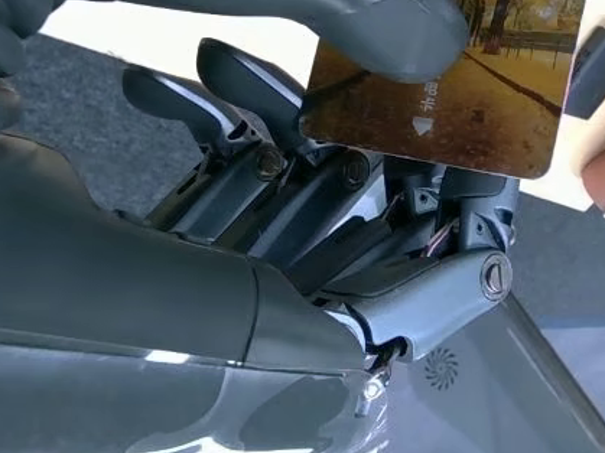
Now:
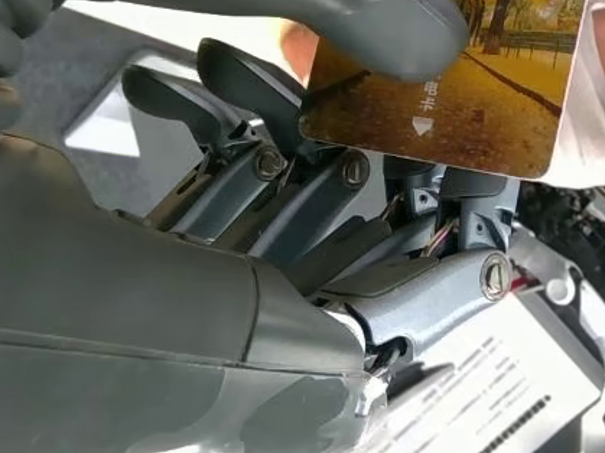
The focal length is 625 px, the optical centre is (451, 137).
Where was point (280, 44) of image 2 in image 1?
[583, 173]
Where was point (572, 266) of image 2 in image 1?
out of view
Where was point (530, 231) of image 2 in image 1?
out of view
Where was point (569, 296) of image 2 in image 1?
out of view
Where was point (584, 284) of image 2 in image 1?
out of view
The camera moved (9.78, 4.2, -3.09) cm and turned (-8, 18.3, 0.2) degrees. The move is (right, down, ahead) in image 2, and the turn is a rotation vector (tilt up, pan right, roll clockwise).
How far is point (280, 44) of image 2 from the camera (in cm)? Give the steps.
Match in image 1: (583, 173)
Lens distortion: small
With the camera's turn undone = (583, 173) rotated by (8, -18.3, -0.2) degrees = (381, 85)
Parallax in x = 381 - 280 = 101 px
Pixels from centre = 381 - 451 = -70 px
Depth = (focal length * move right - pixels from centre * move ahead) / parallax = (625 * 9.78 - (-70) * (-3.09)) / 101 = (6112.5 - 216.3) / 101 = 5896.2 / 101 = 58.4 cm
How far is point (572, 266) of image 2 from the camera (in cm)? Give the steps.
Match in image 1: out of view, so can't triangulate
Depth by eye ~ 179.1 cm
